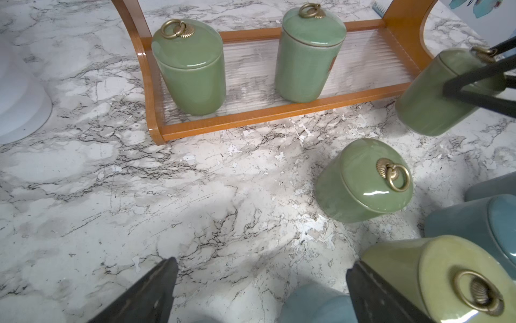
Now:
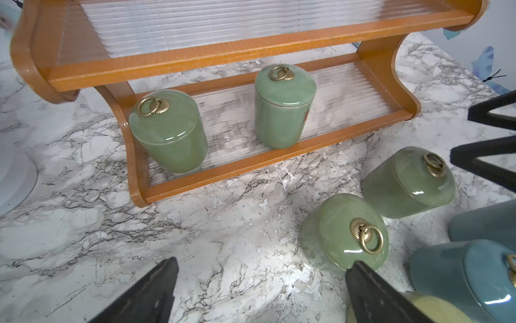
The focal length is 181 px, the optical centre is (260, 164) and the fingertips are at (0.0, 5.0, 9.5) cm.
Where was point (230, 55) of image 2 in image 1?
out of view
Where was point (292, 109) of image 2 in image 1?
[319, 50]
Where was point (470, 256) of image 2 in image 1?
[495, 205]
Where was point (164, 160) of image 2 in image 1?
[182, 96]
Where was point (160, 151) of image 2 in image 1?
[179, 82]
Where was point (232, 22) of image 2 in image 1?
out of view
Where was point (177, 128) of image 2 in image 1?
[199, 57]
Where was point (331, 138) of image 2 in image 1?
[352, 97]
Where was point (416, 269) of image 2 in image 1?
[430, 229]
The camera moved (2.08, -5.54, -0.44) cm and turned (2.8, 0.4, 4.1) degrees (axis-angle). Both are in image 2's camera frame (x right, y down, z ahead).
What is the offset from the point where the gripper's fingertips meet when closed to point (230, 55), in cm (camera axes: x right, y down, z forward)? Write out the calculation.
Match in image 1: out of view, so can't triangulate
Estimated depth ≈ 16.2 cm
Right of the camera ≈ -2.7 cm
Down from the camera ≈ -9.1 cm
Offset = (right, down, depth) - fingertips = (-2.7, -9.1, 16.2) - (0.0, 5.0, 9.5) = (-2.7, -14.1, 6.7) cm
Between the fingers? no
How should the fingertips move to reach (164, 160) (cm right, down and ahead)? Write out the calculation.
Match in image 1: (182, 96)
Lens distortion: small, but non-square pixels can throw off triangulation
Estimated depth ≈ 22.1 cm
Right of the camera = (x - centre x) × depth / focal length = (164 - 260) × 22.1 / 181 = -11.7 cm
Down from the camera = (y - centre y) × depth / focal length = (160 - 164) × 22.1 / 181 = -0.5 cm
Offset = (right, down, depth) - fingertips = (-11.7, -0.5, 22.1) - (0.0, 5.0, 9.5) = (-11.7, -5.5, 12.6) cm
Between the fingers? no
